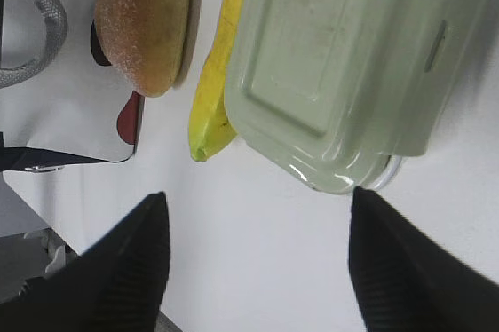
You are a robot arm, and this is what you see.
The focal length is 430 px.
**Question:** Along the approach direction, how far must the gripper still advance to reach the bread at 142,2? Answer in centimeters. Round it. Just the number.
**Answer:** 22

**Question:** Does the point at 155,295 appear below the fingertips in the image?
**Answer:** yes

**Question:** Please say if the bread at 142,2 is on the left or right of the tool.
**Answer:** left

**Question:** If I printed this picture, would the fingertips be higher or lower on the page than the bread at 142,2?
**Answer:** lower

